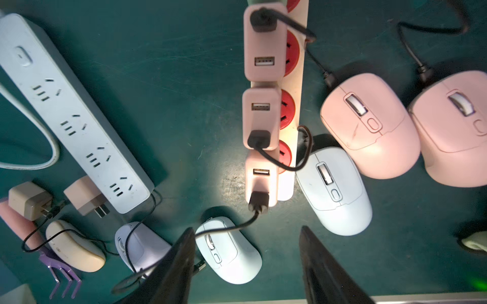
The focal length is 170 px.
Input: Can you confirm the cream power strip at (287,189) lies to the right of the end effector? True or false?
Output: true
Input: If we only count the gripper's forward direction, how far is the cream power strip at (287,189) from the fingertips?
Output: 8.7 cm
